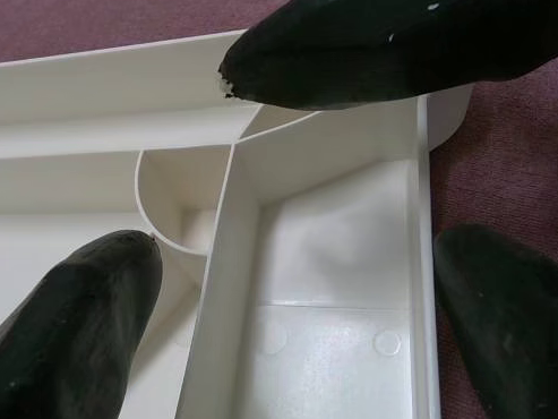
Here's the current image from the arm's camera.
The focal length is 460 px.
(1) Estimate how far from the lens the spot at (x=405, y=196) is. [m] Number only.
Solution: 0.153
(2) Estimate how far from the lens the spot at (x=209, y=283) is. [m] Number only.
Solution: 0.127
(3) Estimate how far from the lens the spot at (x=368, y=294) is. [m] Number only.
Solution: 0.142
